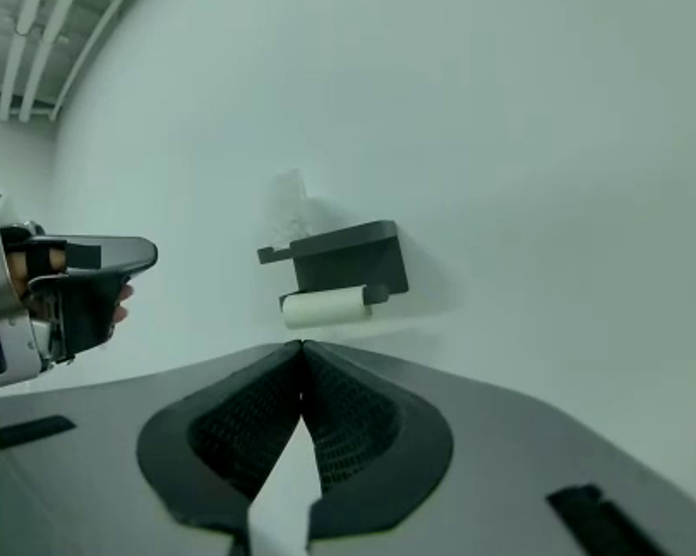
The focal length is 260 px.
**Next, the distance between the spot at pixel column 108, row 55 and the hanging roll at column 326, row 308.
Options: 1093 millimeters | 1599 millimeters | 2339 millimeters**
1599 millimeters

**As seen in the photo, which lies farther from the camera: the hanging roll at column 326, row 308 or the spot at pixel column 177, row 7?
Options: the hanging roll at column 326, row 308 | the spot at pixel column 177, row 7**
the spot at pixel column 177, row 7

**Let me know the depth of the spot at pixel column 407, row 191.
Options: 326 millimeters | 660 millimeters | 161 millimeters**
326 millimeters

**Of the spot at pixel column 350, row 179 and the spot at pixel column 108, row 55, which has the smaller depth?
Options: the spot at pixel column 108, row 55 | the spot at pixel column 350, row 179**
the spot at pixel column 350, row 179

**Tell me whether the spot at pixel column 242, row 90 is closer to the camera than the spot at pixel column 436, row 2.
Options: No | Yes**
No

**Depth estimate for the spot at pixel column 348, row 199, please.
Options: 355 millimeters | 234 millimeters | 154 millimeters | 101 millimeters**
355 millimeters

